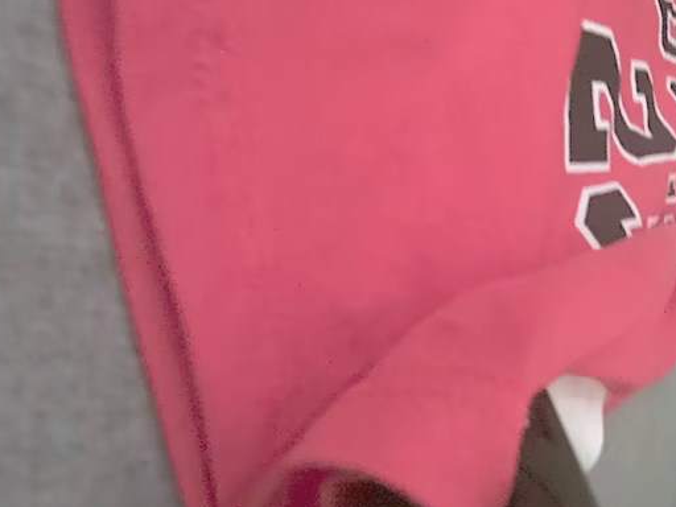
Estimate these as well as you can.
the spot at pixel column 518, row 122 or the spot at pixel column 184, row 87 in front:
The spot at pixel column 184, row 87
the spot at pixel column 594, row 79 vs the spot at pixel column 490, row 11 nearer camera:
The spot at pixel column 490, row 11
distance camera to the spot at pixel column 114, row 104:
3.4 inches
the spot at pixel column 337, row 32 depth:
4.4 inches
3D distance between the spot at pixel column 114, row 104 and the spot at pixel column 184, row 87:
0.4 inches
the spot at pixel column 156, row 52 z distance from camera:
3.5 inches
